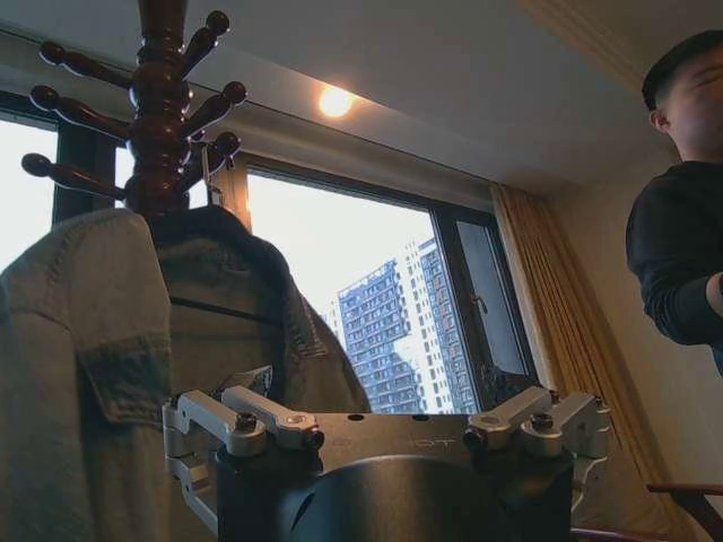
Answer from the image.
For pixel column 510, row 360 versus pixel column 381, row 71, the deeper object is pixel column 510, row 360.
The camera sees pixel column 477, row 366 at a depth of 2.3 metres.
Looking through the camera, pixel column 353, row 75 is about 1.6 metres away.
